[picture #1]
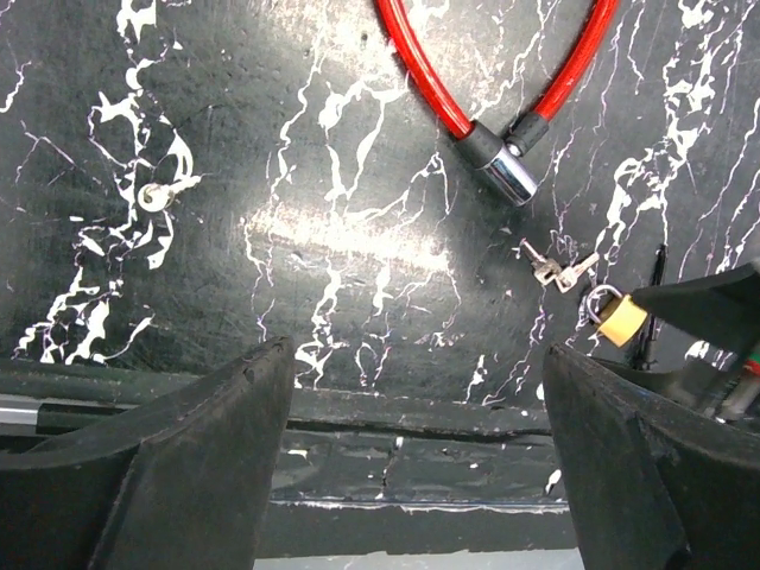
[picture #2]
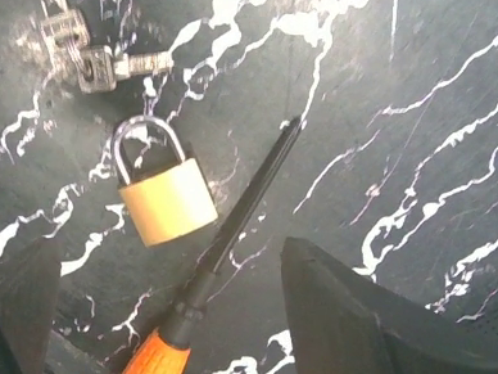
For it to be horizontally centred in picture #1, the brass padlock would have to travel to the left.
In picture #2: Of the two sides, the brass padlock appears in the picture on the left.
